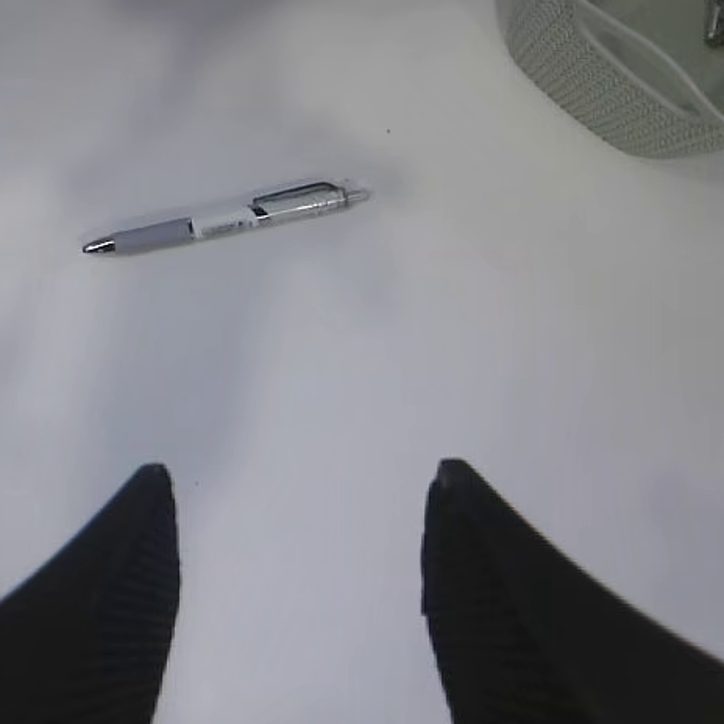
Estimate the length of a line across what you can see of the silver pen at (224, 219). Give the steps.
Actual span ≈ 14.8 cm
Edge pixels: (85, 252), (363, 188)
Span in pixels = √((363 - 85)² + (252 - 188)²) = 285 px
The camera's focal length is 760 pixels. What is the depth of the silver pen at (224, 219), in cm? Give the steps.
Depth = focal length × actual span / span in pixels = 760 × 14.8 / 285 = 39.5 cm
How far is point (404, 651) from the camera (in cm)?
39.0
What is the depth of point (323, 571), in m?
0.389
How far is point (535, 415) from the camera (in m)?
0.413
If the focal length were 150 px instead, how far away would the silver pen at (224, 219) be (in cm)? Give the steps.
Depth = focal length × actual span / span in pixels = 150 × 14.8 / 285 = 7.8 cm
